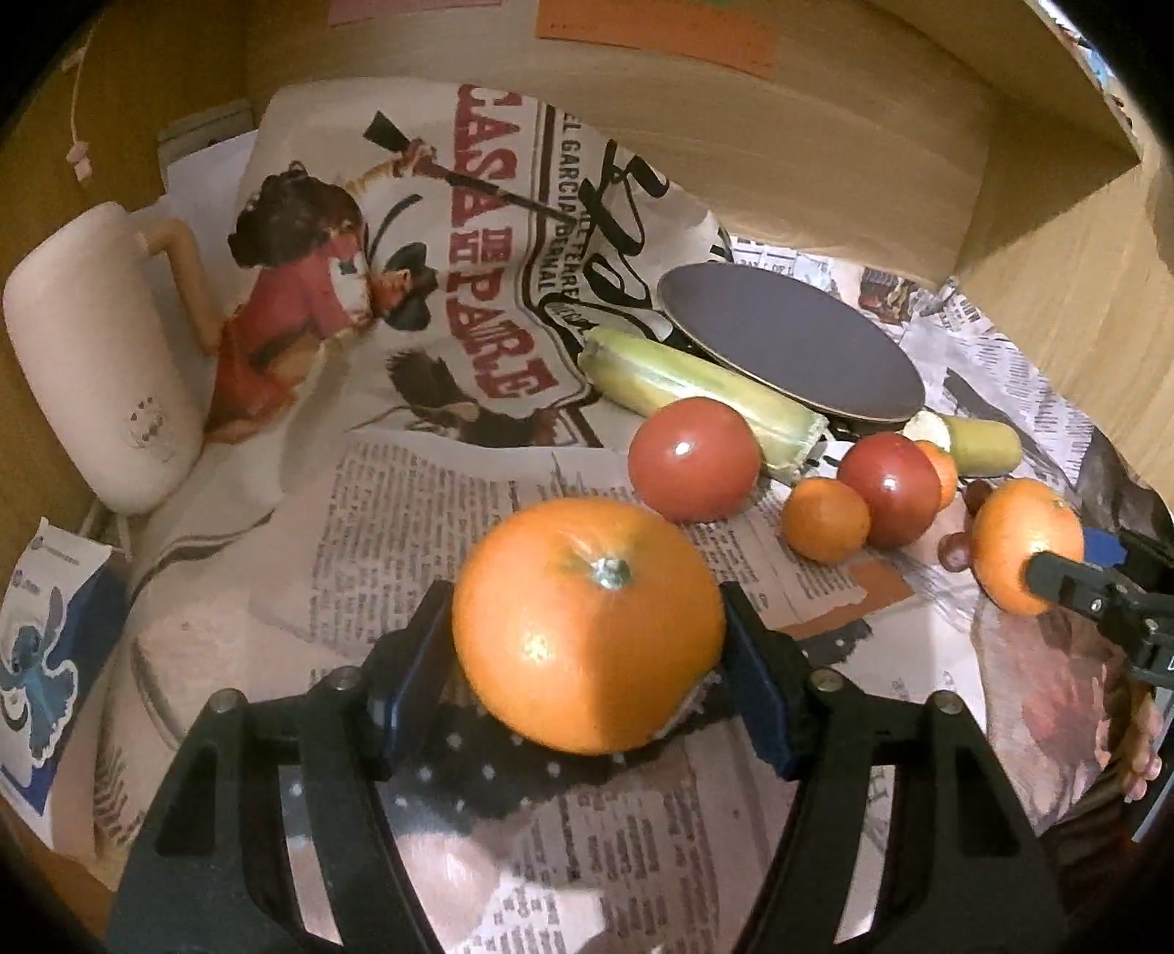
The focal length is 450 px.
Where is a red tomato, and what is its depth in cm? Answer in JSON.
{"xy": [695, 459], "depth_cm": 14.8}
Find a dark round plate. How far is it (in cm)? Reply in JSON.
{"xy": [776, 329], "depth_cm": 28.3}
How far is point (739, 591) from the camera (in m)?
0.10
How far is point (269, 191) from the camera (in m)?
0.17
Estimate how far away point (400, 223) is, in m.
0.22
